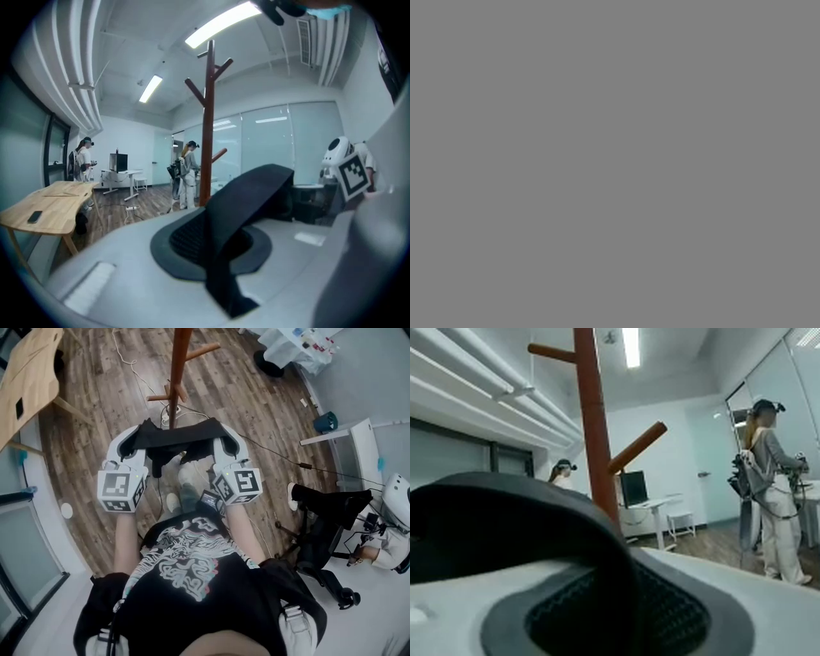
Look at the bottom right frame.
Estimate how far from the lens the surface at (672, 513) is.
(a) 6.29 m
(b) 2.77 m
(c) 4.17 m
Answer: (c) 4.17 m
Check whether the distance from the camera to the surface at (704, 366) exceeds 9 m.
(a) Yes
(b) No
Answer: (b) No
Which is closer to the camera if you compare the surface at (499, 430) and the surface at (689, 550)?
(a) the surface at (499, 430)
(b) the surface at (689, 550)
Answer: (a) the surface at (499, 430)
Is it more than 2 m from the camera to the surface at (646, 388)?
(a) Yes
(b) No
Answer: (a) Yes
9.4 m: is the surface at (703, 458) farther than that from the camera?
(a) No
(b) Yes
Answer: (a) No
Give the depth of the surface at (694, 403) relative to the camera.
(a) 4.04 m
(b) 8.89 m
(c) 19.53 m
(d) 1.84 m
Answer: (a) 4.04 m
